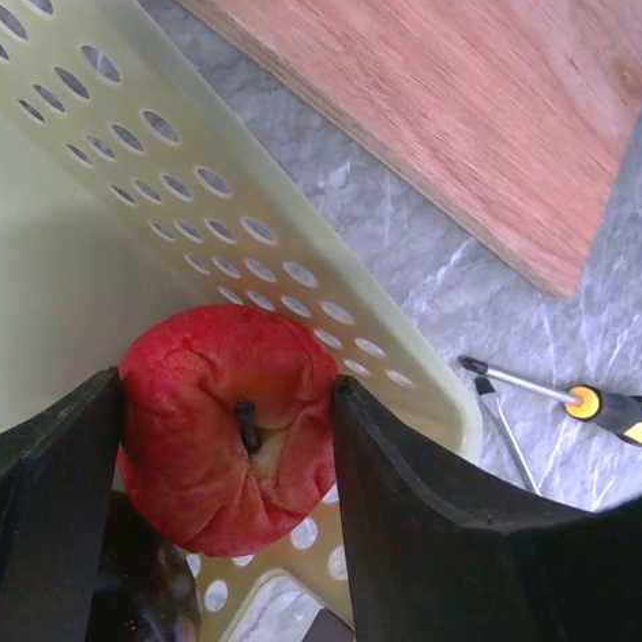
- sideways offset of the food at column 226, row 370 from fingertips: right: 0.1 cm
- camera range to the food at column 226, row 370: 13.4 cm
